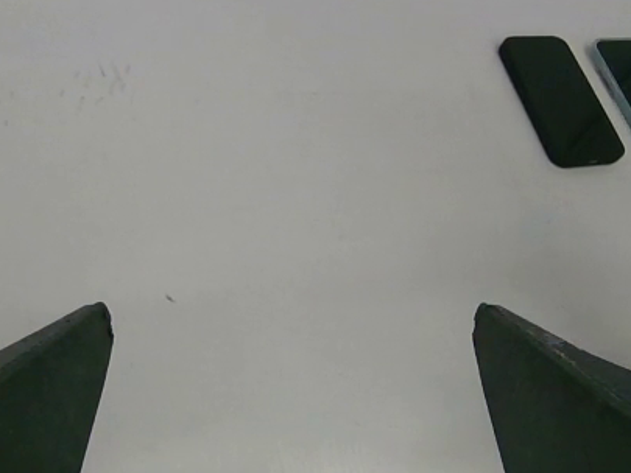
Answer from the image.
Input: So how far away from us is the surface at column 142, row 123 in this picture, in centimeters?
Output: 47.2 cm
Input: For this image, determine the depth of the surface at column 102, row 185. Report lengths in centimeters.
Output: 43.8 cm
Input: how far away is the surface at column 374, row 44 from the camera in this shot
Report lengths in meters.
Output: 0.573 m
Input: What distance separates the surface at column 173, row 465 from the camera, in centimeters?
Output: 35.9 cm
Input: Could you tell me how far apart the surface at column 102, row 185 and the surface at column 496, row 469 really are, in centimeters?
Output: 33.6 cm
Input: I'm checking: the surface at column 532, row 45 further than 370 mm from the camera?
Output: Yes
